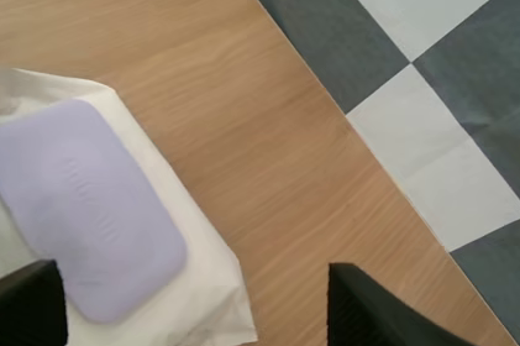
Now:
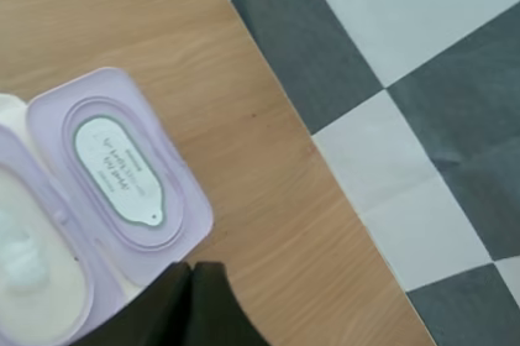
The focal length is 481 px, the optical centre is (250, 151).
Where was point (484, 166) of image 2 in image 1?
[513, 124]
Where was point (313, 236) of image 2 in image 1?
[356, 207]
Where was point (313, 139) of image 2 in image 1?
[347, 117]
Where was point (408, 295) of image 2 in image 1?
[451, 255]
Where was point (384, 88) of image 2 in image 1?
[410, 62]
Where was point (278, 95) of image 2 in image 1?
[311, 80]
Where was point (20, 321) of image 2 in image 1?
[118, 288]
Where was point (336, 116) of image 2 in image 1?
[367, 94]
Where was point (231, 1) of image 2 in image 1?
out of view
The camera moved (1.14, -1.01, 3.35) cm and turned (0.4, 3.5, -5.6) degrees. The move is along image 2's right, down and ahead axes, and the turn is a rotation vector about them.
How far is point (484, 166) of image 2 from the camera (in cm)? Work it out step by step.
In image 1: (513, 124)
Lens distortion: small
Corrected for the turn = (513, 124) rotated by (-0.4, -3.5, 5.6) degrees = (477, 152)
Disparity in y = 152 − 166 = -14 px
Pixels from centre = 152 − 151 = 1 px
Depth = (focal length × move down − pixels from centre × move ahead) ÷ disparity = (481 × (-1.01) − 1 × 3.35) ÷ (-14) = (-485.81 − 3.35) ÷ (-14) = -489.16 ÷ (-14) = 34.9 cm
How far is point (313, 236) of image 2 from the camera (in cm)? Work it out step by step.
In image 1: (356, 207)
Lens distortion: small
Corrected for the turn = (356, 207) rotated by (-0.4, -3.5, 5.6) degrees = (320, 218)
Disparity in y = 218 − 236 = -18 px
Pixels from centre = 218 − 151 = 67 px
Depth = (focal length × move down − pixels from centre × move ahead) ÷ disparity = (481 × (-1.01) − 67 × 3.35) ÷ (-18) = (-485.81 − 224.45) ÷ (-18) = -710.26 ÷ (-18) = 39.5 cm
